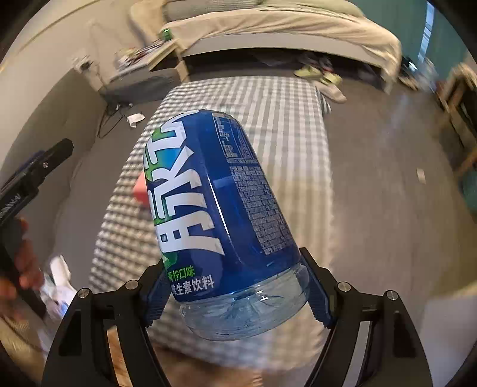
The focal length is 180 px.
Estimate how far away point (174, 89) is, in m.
0.444
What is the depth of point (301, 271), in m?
0.082
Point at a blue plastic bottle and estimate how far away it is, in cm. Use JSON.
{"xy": [231, 253], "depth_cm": 7.4}
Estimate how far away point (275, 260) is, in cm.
7.9
